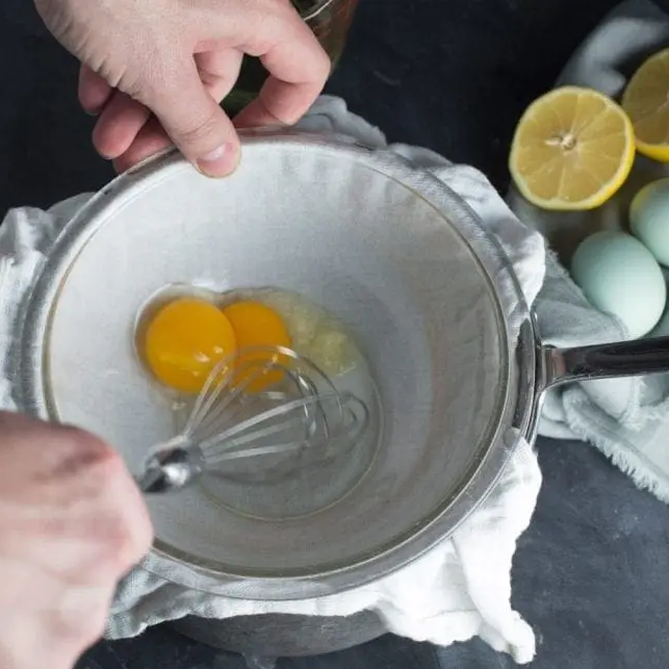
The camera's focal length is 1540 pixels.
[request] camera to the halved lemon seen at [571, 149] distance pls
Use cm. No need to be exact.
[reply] 79
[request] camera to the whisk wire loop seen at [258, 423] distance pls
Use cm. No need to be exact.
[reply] 69
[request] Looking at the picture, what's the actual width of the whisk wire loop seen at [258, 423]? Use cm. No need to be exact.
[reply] 6
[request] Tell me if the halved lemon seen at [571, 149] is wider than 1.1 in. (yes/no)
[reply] Yes
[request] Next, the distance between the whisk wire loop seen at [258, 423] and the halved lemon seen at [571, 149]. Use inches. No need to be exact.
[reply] 9
